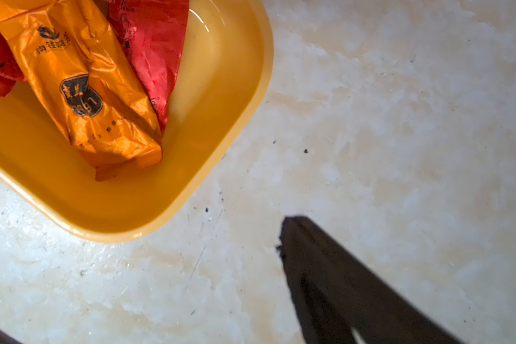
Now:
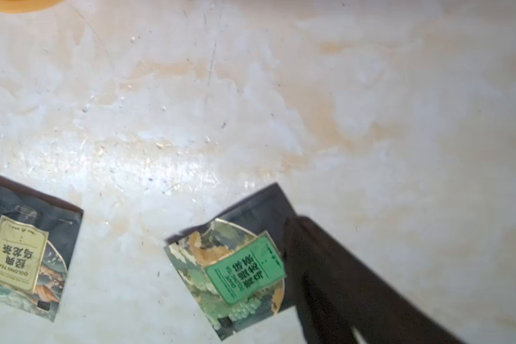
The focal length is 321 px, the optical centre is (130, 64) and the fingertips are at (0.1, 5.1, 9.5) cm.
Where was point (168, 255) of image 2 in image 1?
out of view
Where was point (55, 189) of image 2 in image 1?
[29, 338]
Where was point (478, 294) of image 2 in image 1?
out of view
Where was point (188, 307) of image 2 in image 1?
out of view
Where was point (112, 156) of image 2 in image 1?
[93, 319]
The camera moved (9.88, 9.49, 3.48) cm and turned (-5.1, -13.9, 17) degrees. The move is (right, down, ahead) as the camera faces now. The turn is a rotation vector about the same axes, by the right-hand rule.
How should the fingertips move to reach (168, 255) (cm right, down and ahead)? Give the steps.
Same point in image 1: out of view, so can't triangulate
Depth ≈ 22.9 cm
Right of the camera ≈ 2.7 cm
Down from the camera ≈ 12.7 cm
Offset = (right, down, depth) - fingertips = (2.7, 12.7, 22.9) - (0.1, 5.1, 9.5) = (2.6, 7.6, 13.4) cm
Between the fingers? no
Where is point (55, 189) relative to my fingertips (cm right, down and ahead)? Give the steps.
Same point in image 1: (29, 338)
Lens distortion: small
With the camera's turn undone = (29, 338) rotated by (5.1, 13.9, -17) degrees = (185, 293)
Shift in x = 185 - 55 = 130 px
Pixels from centre = 185 - 130 = 55 px
Depth = (focal length * move right - pixels from centre * move ahead) / shift = (321 * 9.88 - 55 * 3.48) / 130 = (3171.48 - 191.4) / 130 = 2980.08 / 130 = 22.9 cm
Right of the camera ≈ -5.4 cm
Down from the camera ≈ 8.3 cm
Offset = (right, down, depth) - fingertips = (-5.4, 8.3, 22.9) - (0.1, 5.1, 9.5) = (-5.5, 3.2, 13.4) cm
Between the fingers? no
